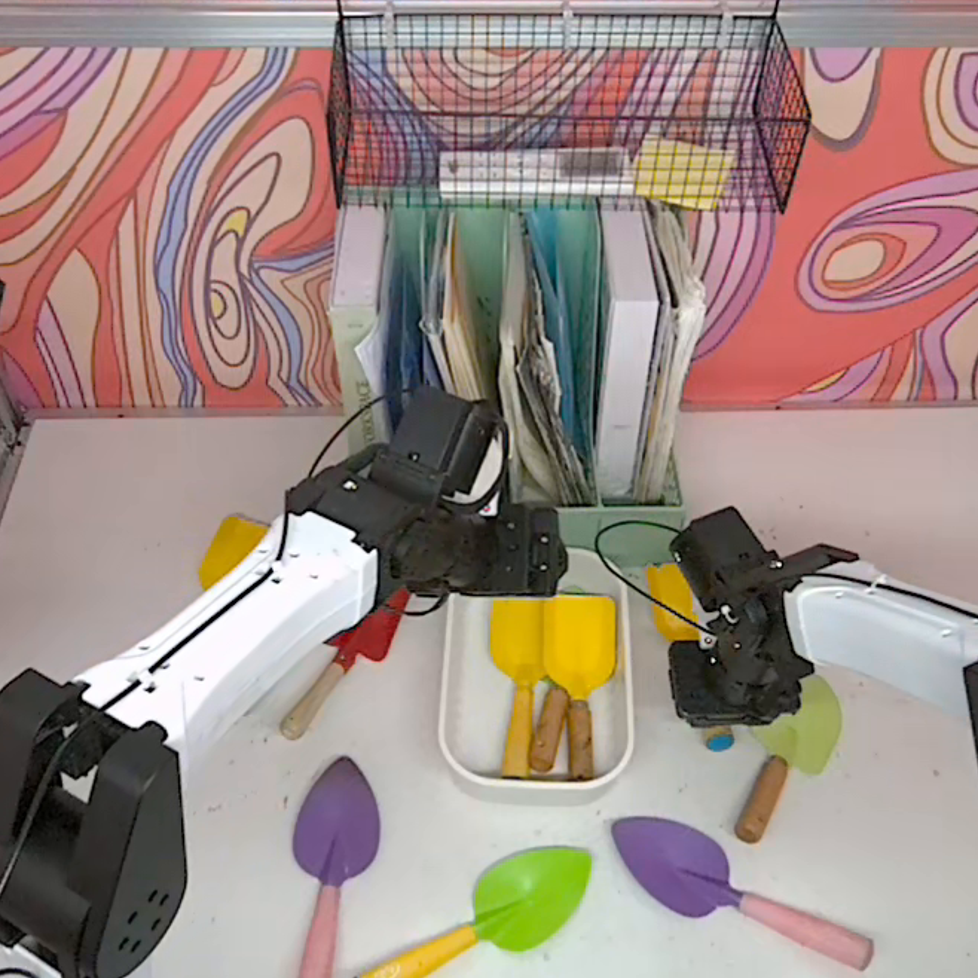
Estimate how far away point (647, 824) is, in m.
0.925
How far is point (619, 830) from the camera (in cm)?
91.1
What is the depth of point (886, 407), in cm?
127.2
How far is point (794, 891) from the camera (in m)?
0.884
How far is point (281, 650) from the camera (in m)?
0.569
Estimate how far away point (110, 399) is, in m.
1.259
